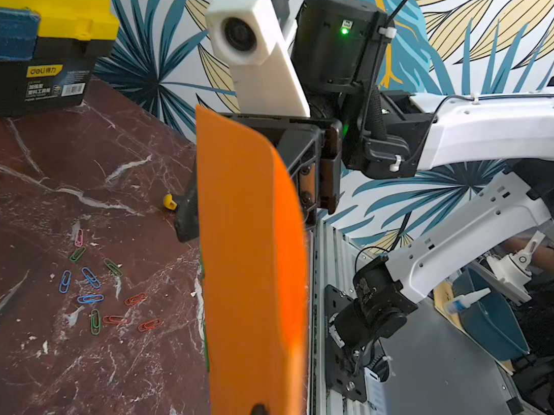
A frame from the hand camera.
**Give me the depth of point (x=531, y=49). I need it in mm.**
634

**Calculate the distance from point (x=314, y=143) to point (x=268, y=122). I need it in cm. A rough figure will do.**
4

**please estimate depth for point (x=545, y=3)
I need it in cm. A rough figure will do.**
60

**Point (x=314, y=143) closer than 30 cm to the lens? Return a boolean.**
true

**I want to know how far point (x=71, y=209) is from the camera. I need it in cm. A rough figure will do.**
44

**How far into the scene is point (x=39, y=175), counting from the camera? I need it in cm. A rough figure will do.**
45

